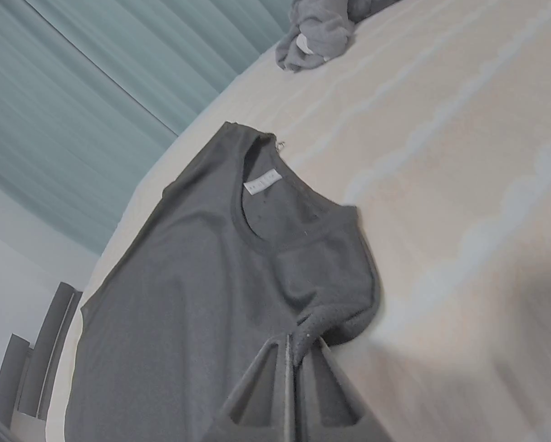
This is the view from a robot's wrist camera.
Work out how far pixel 223,234 is from the camera's viewpoint. Use a full sentence.
Pixel 223,234 sits 21.6cm from the camera.
How do pixel 472,318 and pixel 217,199 compare, which is closer to the camera? Use a full sentence.
Measured from the camera, the closer of pixel 472,318 and pixel 217,199 is pixel 472,318.
I want to know how far pixel 228,180 is from the camera. Use a full sentence.
From the look of it, pixel 228,180 is 28.7cm from the camera.
Determine the distance from pixel 223,234 to pixel 304,128. Use a full sentence.
Taking depth into account, pixel 223,234 and pixel 304,128 are 13.8cm apart.
Camera distance of pixel 337,18? Use a full sentence.
Relative to the camera, pixel 337,18 sits at a depth of 28.4cm.
What distance is there between pixel 340,55 and pixel 228,180? Use a full sentence.
distance from pixel 340,55 to pixel 228,180 is roughly 25.6cm
Camera distance of pixel 304,128? Use a full sentence.
The distance from the camera to pixel 304,128 is 23.9cm.
